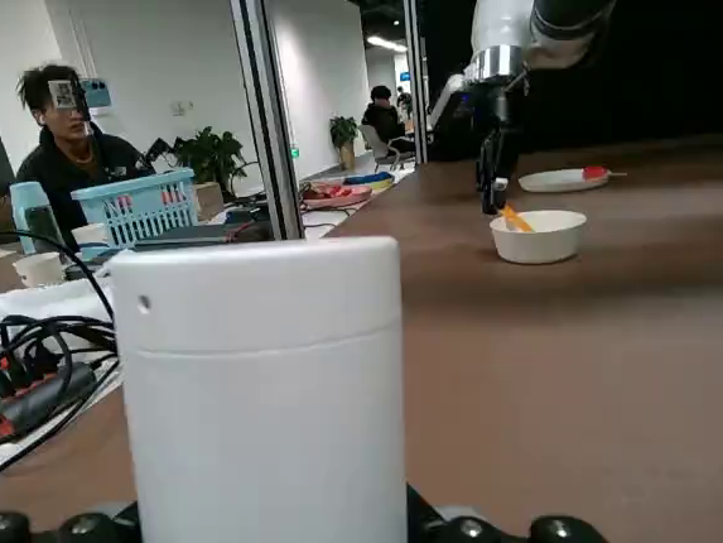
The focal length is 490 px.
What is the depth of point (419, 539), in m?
0.101
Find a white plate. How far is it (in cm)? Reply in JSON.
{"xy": [569, 179], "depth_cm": 105.2}
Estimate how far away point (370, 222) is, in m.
1.023
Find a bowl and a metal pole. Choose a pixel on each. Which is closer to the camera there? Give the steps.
Bowl: at (553, 243), depth ≈ 60.9 cm
Metal pole: at (256, 41), depth ≈ 68.2 cm
Comparison: 60.9 < 68.2
Closer to the camera: bowl
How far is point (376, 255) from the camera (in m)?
0.087
